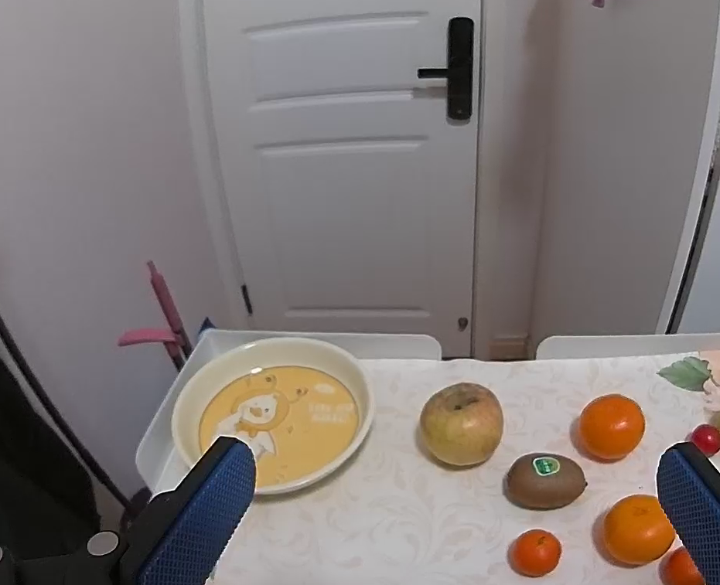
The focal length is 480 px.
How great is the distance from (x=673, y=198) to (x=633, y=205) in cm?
13.1

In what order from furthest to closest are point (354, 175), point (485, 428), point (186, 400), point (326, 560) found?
point (354, 175) > point (186, 400) > point (485, 428) > point (326, 560)

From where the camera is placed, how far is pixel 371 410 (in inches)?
16.36

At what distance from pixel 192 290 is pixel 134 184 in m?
0.404

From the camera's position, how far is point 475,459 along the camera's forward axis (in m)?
0.366

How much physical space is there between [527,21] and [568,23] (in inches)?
5.91

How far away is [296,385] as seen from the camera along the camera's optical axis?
1.613 ft

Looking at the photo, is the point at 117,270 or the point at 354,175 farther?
the point at 354,175

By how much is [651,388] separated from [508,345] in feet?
3.742

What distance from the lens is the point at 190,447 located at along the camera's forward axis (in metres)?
0.407

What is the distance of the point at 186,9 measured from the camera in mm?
1078

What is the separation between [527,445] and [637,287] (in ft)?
1.124

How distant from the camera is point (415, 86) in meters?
1.140

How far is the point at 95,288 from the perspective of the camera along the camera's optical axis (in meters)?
0.915

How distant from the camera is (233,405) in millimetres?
473

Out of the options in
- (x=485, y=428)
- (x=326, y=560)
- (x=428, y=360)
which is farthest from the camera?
(x=428, y=360)

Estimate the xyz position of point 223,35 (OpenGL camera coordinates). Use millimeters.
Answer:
(-402, 686, -1128)

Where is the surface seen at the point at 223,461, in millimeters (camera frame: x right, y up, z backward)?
(-32, -37, -98)

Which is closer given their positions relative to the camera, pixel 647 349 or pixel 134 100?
pixel 647 349

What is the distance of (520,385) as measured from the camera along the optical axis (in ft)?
1.510

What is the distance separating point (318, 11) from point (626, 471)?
3.900ft

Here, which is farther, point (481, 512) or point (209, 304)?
point (209, 304)

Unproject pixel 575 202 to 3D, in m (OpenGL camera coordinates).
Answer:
(0.445, 0.193, -0.911)
